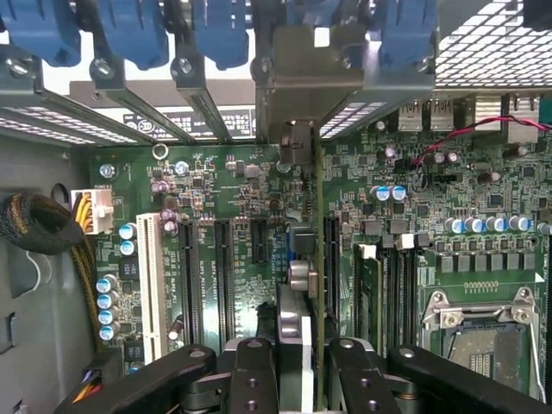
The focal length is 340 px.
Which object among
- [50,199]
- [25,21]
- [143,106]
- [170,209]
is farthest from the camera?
[170,209]

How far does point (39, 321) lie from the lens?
0.155 metres

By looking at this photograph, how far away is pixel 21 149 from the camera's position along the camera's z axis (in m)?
0.146

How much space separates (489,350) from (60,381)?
0.245 metres

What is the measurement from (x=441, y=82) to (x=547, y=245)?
13.4 cm

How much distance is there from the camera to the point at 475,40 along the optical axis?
10.9 cm

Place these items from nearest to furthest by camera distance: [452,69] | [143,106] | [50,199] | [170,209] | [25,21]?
[25,21]
[143,106]
[452,69]
[50,199]
[170,209]

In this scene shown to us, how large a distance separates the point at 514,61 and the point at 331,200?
105 mm

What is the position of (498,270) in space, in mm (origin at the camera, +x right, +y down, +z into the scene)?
(138, 37, 207)

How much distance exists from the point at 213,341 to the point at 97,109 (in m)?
0.144

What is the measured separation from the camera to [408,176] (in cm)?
20.1

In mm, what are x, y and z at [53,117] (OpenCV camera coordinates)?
(-74, -31, 113)

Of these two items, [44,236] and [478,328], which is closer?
[44,236]

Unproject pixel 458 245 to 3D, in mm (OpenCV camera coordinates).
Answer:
(111, 21, 205)

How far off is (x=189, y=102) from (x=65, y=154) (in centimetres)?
11.6

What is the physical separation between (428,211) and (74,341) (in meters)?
0.213

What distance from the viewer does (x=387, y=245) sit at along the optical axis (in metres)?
0.183

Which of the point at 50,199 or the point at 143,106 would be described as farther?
the point at 50,199

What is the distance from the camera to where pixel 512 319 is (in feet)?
0.686

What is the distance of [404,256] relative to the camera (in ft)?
0.651

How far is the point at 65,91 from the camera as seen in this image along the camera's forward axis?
0.302 ft

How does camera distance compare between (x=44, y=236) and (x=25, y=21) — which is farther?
(x=44, y=236)

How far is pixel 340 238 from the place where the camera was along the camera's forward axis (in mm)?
199
